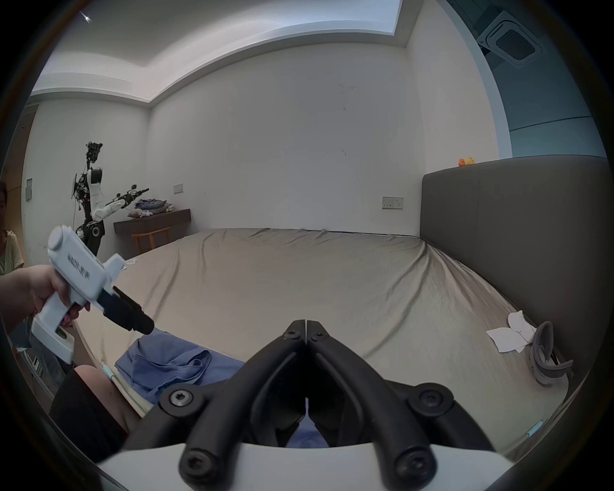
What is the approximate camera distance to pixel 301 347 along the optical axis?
8.2 cm

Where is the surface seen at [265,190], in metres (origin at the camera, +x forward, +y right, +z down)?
(1.508, -0.362, -0.480)

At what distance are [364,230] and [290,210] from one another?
643 millimetres

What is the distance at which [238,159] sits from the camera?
1469 millimetres

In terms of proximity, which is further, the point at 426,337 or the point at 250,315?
the point at 250,315

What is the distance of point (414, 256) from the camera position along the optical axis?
862 mm

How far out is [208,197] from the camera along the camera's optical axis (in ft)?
5.360

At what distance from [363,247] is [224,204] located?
134.5 centimetres

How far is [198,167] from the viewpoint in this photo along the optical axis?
1.562 m

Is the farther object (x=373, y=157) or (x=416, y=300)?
(x=373, y=157)

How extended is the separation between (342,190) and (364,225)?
33.0 cm

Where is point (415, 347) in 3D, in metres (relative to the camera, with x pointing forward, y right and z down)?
(0.313, 0.240, 0.226)

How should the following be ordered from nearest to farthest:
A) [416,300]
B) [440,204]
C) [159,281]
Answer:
1. [416,300]
2. [159,281]
3. [440,204]

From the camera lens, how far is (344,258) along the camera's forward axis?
2.851 ft

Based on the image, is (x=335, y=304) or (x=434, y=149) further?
(x=434, y=149)

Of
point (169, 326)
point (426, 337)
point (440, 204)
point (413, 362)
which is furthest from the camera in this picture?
point (440, 204)

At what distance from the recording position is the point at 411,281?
0.604m

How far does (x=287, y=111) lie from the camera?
1.272 meters

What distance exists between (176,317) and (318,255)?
69.7cm

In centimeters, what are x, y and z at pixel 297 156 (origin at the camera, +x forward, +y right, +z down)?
(137.5, -7.9, -73.7)

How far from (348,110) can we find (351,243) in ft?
3.561

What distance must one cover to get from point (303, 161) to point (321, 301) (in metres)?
1.208

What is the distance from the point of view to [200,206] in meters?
1.685
